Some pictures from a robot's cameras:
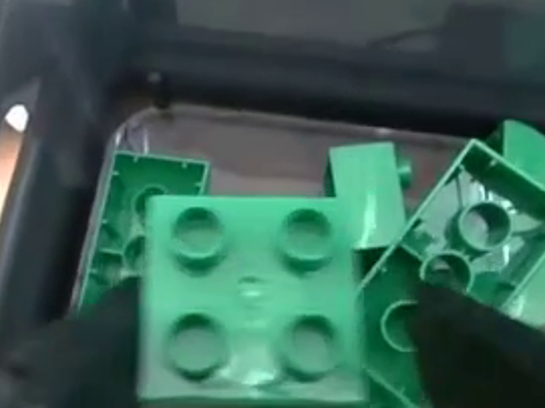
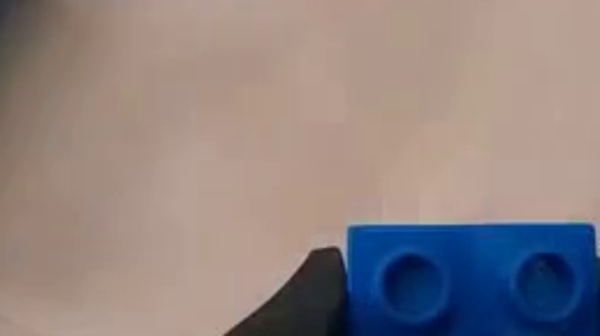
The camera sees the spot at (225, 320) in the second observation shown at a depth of 175 mm.
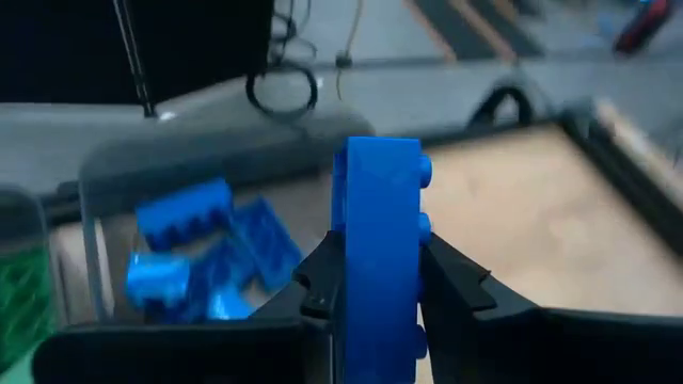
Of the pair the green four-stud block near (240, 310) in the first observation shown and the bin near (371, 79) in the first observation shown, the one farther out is the bin.
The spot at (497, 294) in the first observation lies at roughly 179 mm from the camera.
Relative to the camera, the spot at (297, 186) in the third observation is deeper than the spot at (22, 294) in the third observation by 126 mm.
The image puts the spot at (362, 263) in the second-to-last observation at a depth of 91 mm.
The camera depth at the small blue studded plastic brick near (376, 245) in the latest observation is 86 mm.
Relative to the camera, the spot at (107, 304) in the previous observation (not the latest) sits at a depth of 184 mm.
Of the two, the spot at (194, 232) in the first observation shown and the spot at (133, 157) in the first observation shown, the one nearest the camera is the spot at (194, 232) in the first observation shown.
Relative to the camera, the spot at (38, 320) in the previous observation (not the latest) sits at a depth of 187 mm.
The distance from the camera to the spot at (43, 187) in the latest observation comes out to 1065 mm.
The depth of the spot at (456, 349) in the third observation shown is 69 mm.
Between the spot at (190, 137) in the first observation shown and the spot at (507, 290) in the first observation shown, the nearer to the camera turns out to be the spot at (507, 290) in the first observation shown.
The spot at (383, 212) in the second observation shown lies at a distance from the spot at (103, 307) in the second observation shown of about 70 mm.
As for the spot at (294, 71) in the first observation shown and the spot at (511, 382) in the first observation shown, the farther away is the spot at (294, 71) in the first observation shown.
